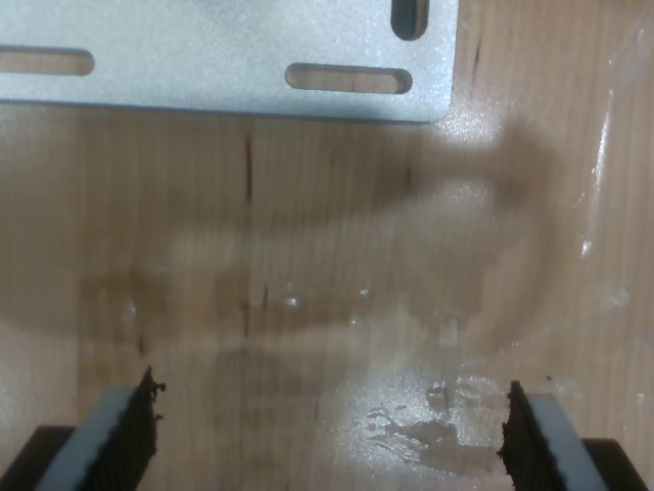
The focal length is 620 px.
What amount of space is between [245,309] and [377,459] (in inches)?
2.20

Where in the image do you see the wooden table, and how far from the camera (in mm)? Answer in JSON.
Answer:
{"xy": [308, 266], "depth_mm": 161}

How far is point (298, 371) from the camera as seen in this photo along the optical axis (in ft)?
0.542

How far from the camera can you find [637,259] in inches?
6.73

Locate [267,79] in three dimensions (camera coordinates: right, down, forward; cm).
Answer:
(-1.6, -3.9, 14.8)

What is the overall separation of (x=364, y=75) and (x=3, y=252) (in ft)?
0.321

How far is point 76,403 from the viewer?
0.161 metres

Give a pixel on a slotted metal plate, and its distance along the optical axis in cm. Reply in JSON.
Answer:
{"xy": [226, 52], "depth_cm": 14.6}

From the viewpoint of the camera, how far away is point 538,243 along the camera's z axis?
167mm

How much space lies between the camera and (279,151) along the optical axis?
155 mm

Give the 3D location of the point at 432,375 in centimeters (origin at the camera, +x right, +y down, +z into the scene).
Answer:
(2.7, 3.6, 17.0)

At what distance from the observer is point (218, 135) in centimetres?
15.3

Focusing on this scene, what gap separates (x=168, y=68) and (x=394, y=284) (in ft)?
0.254

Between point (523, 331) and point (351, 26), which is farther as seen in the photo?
point (523, 331)

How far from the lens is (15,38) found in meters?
0.140

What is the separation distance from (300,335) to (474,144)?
67 millimetres

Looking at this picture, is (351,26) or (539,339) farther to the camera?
(539,339)

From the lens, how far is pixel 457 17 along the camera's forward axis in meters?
0.149
